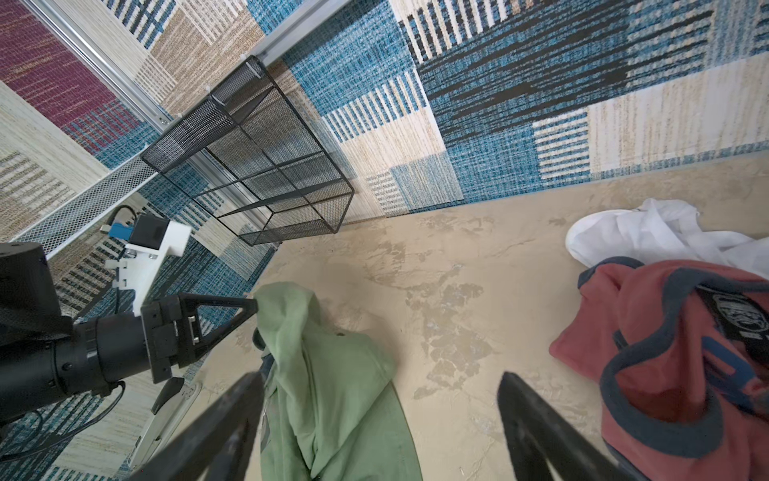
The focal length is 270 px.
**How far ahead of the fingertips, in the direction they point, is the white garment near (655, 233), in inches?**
7.9 in.

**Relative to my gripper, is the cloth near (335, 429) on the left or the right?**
Left.

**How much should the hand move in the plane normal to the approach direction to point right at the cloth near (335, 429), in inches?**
2.0 in to the left, then 9.8 in down.

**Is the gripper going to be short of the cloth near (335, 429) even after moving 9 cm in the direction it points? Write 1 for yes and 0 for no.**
1

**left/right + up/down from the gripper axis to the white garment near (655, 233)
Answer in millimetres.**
305 mm to the right, then 42 mm down.

